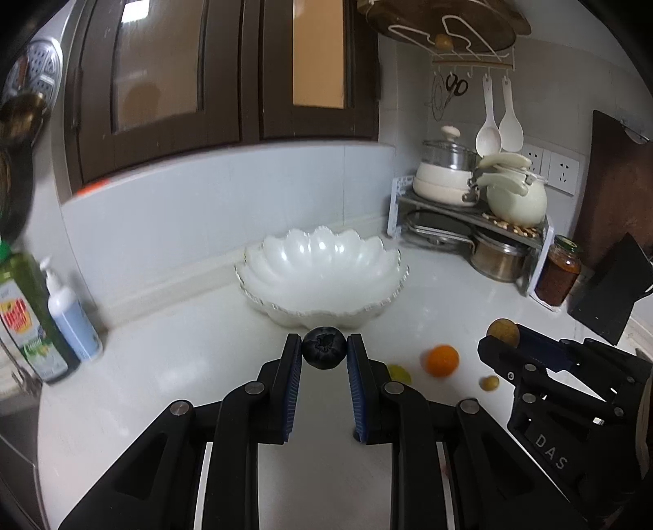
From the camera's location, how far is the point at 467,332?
1.161ft

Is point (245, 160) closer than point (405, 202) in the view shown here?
Yes

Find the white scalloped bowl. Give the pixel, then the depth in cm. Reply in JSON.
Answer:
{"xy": [323, 277], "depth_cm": 48.7}

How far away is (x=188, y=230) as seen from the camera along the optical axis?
0.397 metres

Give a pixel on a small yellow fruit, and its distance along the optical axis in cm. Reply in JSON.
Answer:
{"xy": [489, 383], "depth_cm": 25.1}

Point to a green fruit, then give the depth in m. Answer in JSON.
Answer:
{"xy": [400, 373], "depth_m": 0.252}

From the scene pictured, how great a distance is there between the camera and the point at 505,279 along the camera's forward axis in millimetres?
472

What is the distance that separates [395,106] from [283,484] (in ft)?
2.612

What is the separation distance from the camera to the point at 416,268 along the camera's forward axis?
0.532 metres

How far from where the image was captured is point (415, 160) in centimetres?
67.6

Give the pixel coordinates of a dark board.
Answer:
(612, 290)

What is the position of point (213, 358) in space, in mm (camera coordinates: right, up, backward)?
(-156, -115, -317)

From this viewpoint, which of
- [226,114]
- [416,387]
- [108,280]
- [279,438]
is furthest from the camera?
[226,114]

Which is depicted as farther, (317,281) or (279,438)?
(317,281)

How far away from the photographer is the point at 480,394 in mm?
254

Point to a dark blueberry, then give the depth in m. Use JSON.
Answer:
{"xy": [323, 347], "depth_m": 0.116}

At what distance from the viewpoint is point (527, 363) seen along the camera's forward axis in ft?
0.314

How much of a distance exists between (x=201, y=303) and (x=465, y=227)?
0.657 m

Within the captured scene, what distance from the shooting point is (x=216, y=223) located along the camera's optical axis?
16.81 inches

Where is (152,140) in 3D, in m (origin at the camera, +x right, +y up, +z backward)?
(-0.317, 0.251, -0.331)

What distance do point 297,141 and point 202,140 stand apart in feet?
0.704

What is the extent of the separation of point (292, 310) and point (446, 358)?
0.245 meters
